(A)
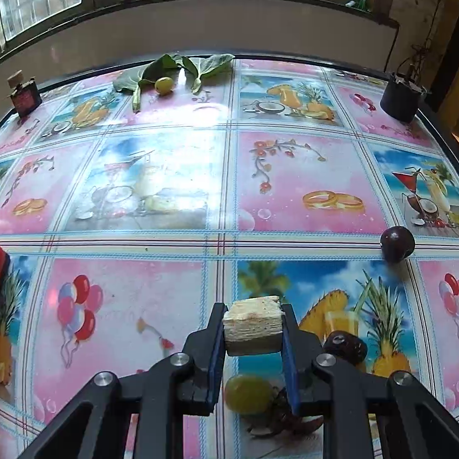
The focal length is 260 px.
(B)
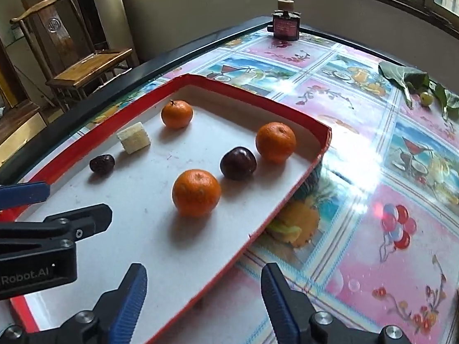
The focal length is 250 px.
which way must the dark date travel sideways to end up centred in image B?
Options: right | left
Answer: right
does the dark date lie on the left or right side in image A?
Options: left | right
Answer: right
